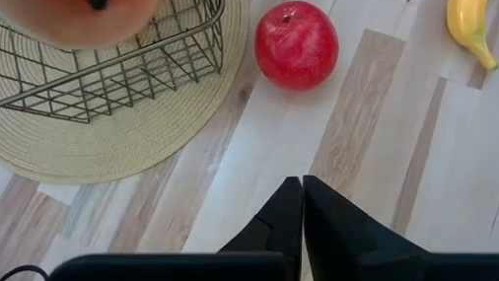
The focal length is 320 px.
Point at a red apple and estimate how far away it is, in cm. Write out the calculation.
Position in the image: (297, 46)
Opposite edges: (296, 1), (296, 90)
Size in pixels = 90 - 1 = 89 px
Real size ≈ 7.9 cm
Depth = focal length × real size / size in pixels = 320 × 7.9 / 89 = 28.4 cm
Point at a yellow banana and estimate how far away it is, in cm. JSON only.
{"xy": [471, 8], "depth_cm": 31.4}
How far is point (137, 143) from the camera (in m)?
0.343
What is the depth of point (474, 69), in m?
0.331
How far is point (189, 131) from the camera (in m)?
0.341
